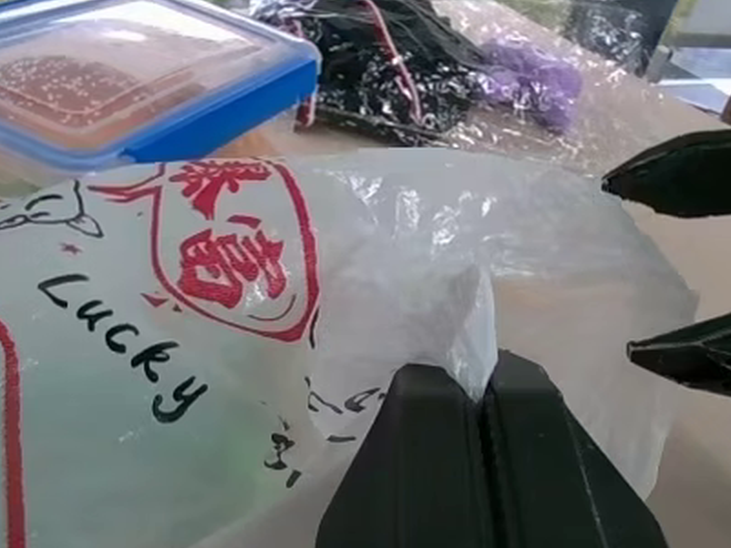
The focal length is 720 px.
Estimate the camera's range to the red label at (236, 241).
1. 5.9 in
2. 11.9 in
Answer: 1.
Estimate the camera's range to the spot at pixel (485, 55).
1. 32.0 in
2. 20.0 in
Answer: 2.
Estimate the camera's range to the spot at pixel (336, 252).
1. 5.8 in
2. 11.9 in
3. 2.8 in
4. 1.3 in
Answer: 1.
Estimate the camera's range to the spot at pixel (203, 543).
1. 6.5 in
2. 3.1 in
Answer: 2.
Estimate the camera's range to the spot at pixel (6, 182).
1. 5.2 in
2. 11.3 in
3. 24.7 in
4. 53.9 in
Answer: 2.
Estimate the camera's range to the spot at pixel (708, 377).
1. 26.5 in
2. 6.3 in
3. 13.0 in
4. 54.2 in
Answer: 2.
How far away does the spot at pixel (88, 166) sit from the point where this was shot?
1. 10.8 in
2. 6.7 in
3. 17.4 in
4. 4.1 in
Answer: 1.
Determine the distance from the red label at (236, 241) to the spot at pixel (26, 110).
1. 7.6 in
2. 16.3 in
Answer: 1.
